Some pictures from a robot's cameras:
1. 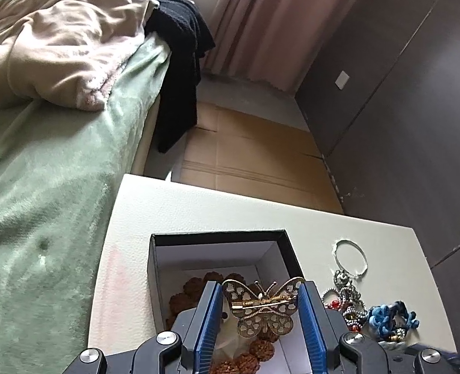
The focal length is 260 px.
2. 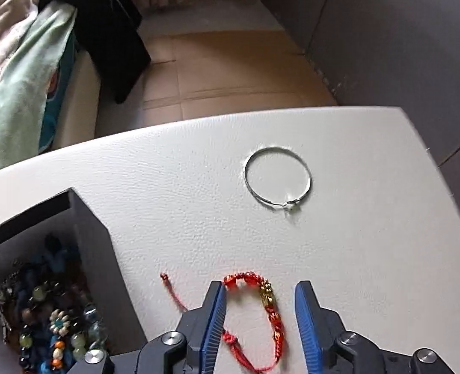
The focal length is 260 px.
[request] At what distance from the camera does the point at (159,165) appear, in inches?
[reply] 7.6
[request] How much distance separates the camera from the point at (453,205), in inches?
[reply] 7.4
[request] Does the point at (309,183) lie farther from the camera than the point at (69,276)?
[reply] Yes.
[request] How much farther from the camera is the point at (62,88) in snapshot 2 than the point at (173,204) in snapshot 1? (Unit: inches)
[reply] 8.1
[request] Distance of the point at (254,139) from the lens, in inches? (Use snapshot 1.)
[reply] 47.7
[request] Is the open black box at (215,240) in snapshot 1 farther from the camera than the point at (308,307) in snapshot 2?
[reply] Yes.
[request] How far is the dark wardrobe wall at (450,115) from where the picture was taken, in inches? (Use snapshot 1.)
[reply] 23.5
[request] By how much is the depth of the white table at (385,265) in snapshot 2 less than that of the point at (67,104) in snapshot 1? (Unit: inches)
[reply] 5.2
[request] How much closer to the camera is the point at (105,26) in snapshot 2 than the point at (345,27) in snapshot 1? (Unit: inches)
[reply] 24.4
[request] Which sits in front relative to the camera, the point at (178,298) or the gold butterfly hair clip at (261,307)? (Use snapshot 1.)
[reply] gold butterfly hair clip at (261,307)
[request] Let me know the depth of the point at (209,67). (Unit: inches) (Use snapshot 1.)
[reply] 58.4
